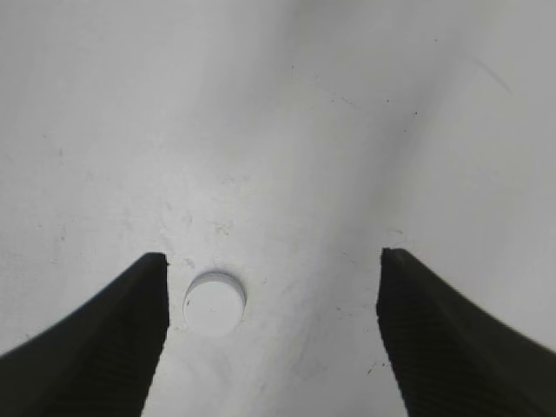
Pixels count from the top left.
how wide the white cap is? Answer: 3.7 centimeters
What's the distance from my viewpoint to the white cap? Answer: 27.1 centimeters
